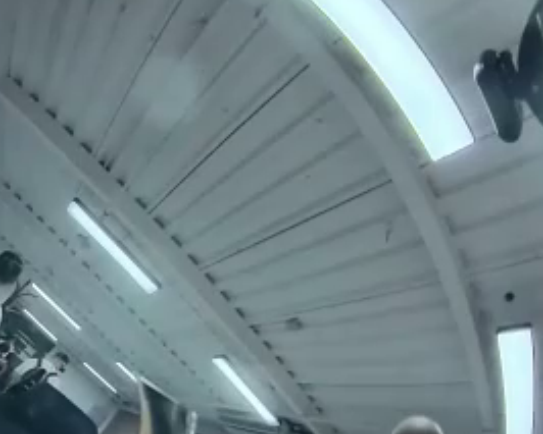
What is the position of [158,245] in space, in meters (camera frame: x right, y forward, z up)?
(-0.755, 2.061, -0.174)

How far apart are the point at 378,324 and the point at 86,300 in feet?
10.03

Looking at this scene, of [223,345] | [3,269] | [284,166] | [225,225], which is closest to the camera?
[3,269]

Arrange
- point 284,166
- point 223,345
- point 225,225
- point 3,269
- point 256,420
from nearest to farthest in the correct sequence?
point 3,269 < point 284,166 < point 225,225 < point 223,345 < point 256,420

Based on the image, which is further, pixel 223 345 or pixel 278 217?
pixel 223 345

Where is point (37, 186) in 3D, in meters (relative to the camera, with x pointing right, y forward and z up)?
(-2.078, 2.406, 0.430)

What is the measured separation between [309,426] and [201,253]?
1.87 metres

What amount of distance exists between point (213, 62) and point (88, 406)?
4.22m

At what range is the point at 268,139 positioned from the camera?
1.56m

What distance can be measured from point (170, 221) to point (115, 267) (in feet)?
3.50

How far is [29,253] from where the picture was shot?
2987mm

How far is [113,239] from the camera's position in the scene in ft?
6.52

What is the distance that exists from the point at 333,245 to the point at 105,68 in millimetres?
1538

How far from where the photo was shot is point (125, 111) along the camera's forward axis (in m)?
1.70

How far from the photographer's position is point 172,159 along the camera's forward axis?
1.80 metres

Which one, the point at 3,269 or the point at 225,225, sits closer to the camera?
the point at 3,269

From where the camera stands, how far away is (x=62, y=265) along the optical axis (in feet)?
9.68

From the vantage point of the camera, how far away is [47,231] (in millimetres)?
2755

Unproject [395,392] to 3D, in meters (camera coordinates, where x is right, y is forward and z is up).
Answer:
(0.961, 2.105, -1.135)

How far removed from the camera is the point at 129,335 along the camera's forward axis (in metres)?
3.21

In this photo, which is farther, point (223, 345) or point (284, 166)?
point (223, 345)

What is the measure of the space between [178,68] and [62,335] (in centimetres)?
345.6

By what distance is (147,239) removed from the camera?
2.02 metres
